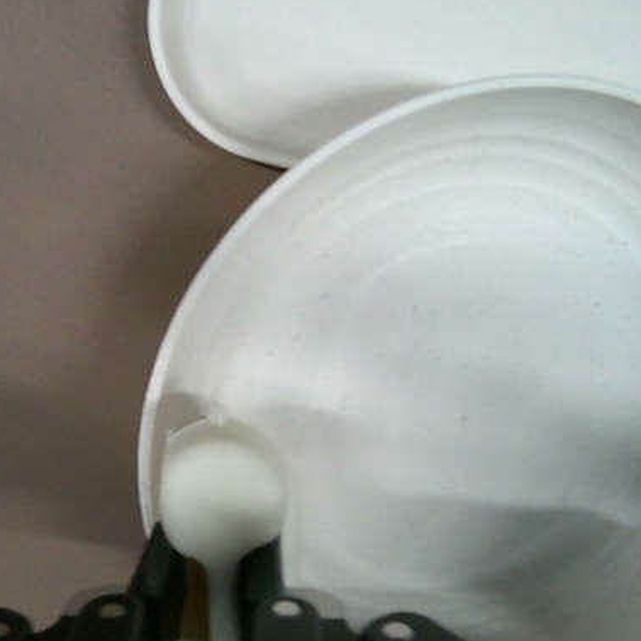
**Break down the path from the hand to the plate seen at x=501, y=319 into its three gripper-frame parts. Tell me briefly.**
8.8 cm right, 6.5 cm up and 4.9 cm forward.

